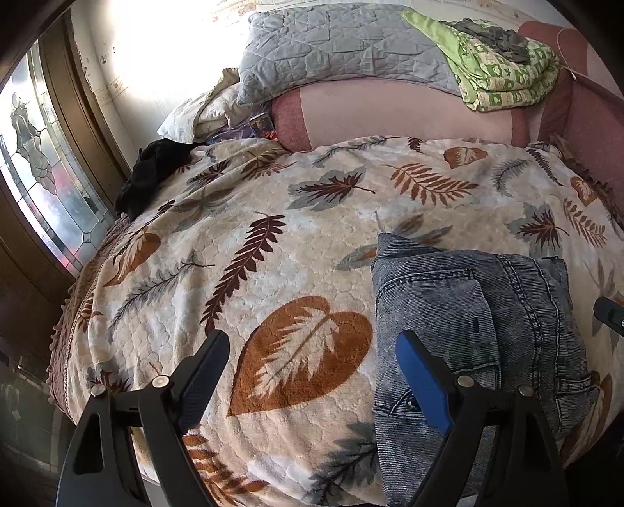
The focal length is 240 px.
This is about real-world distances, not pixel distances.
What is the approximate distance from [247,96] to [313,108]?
183 millimetres

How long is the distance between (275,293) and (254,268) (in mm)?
57

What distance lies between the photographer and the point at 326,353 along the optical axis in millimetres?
209

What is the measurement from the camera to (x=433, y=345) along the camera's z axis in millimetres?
145

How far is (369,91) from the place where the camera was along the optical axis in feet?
1.577

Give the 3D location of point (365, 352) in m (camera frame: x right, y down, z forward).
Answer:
(0.049, 0.076, 0.202)

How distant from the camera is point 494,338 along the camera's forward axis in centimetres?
12.4

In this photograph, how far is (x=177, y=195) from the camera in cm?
54.3

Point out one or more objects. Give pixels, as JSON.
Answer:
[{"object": "window", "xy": [42, 187]}]

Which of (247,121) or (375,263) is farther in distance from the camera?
(247,121)

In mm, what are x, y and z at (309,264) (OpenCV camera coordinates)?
(-2, -5, 299)

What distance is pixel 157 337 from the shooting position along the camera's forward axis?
25.8cm

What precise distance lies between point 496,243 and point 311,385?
0.299 m

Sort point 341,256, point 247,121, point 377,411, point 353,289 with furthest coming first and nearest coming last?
point 247,121 → point 341,256 → point 353,289 → point 377,411

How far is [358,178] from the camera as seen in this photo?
41.4 centimetres

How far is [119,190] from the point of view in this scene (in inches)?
33.70

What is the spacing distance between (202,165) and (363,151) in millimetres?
444

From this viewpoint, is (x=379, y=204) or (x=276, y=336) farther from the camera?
(x=379, y=204)
